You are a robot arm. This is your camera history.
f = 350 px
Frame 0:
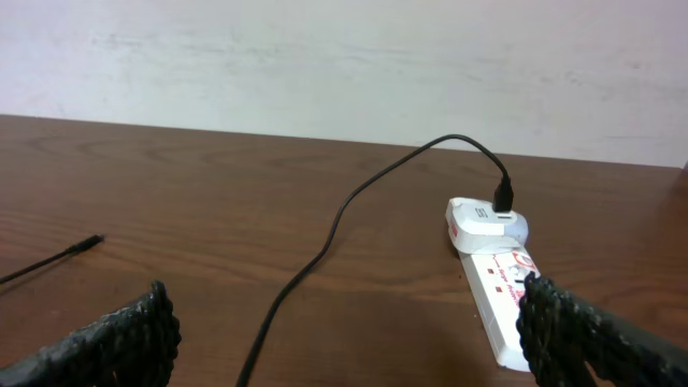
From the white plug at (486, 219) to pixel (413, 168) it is 22 centimetres.
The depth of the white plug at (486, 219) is 33 centimetres.
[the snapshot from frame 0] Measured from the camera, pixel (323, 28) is 52 centimetres away.
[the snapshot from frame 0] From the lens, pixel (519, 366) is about 26 centimetres away.
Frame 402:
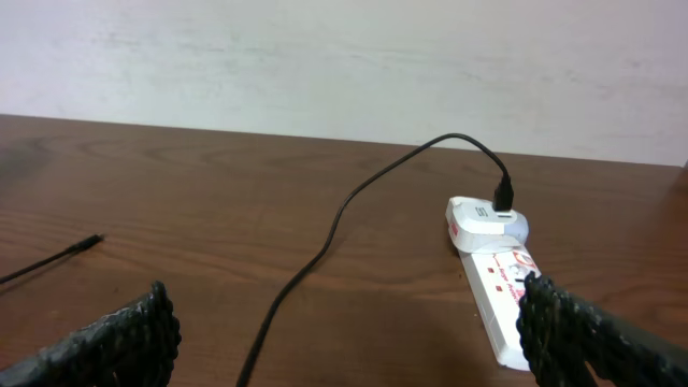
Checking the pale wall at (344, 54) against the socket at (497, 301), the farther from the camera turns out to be the pale wall.
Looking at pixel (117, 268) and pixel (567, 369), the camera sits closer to pixel (567, 369).
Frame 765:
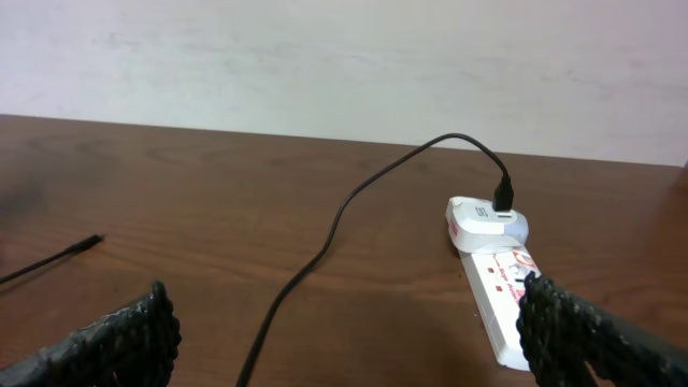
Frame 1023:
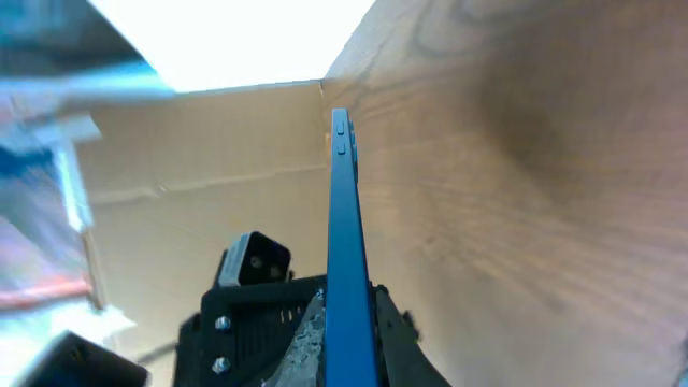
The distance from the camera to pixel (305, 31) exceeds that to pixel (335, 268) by 49 centimetres.
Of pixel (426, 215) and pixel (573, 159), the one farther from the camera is pixel (426, 215).
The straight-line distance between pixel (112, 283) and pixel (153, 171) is 28 centimetres.
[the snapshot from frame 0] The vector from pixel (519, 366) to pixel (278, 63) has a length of 50 centimetres.
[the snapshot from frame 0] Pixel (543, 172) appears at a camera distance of 55 centimetres.
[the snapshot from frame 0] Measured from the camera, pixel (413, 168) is 54 centimetres away.
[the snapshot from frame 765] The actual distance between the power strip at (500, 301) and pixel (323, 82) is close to 42 centimetres.
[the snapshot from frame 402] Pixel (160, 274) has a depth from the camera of 33 centimetres.
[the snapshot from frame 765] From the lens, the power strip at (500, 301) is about 29 centimetres away.
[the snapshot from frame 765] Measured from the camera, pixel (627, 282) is 34 centimetres away.
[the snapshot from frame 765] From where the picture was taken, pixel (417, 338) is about 28 centimetres away.
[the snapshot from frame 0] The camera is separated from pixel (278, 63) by 55 centimetres.
